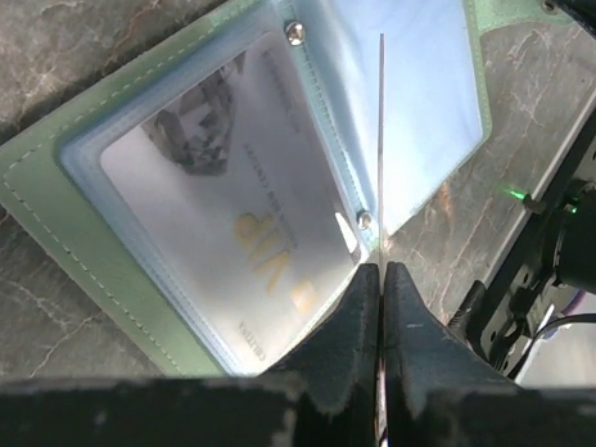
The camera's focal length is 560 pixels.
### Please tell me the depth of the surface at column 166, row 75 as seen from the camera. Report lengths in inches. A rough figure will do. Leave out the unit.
5

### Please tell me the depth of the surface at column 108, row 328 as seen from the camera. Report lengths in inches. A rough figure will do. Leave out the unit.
6

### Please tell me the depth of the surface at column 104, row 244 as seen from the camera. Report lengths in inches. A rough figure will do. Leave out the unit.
5

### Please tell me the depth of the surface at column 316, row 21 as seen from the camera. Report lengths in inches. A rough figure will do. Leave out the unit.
6

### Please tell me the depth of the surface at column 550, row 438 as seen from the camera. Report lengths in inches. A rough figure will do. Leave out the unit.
1

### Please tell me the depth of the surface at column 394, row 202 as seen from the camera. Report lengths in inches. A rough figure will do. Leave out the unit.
8

